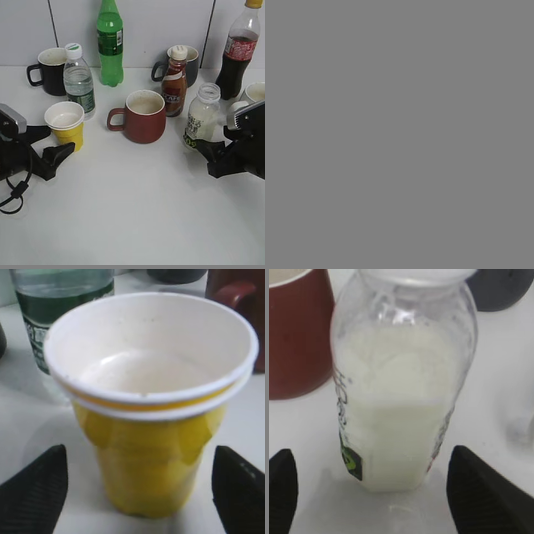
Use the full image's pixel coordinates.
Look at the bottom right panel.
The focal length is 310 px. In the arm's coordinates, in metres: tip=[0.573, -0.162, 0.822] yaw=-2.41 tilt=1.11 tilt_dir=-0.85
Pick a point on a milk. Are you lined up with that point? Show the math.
Milk: at (398, 395)
Spot straight below the gripper: (371, 522)
Error right in the picture ≈ 0.008 m
Error up in the picture ≈ 0.015 m
Picture right, in the arm's axes = (cos(yaw), sin(yaw)) = (cos(-2.41), sin(-2.41)) = (-0.744, -0.668)
Picture up, in the arm's axes = (-sin(yaw), cos(yaw)) = (0.668, -0.744)
Move = error right × picture right + error up × picture up = 0.008 × (-0.744, -0.668) + 0.015 × (0.668, -0.744) = (0.004, -0.017) m
Target = tip + move = (0.573, -0.162) + (0.004, -0.017) = (0.577, -0.179) m
Length of the move = √(0.004² + (-0.017)²) = 0.017 m
Lined up (within 0.02 m)? 0.017 < 0.02, so yes
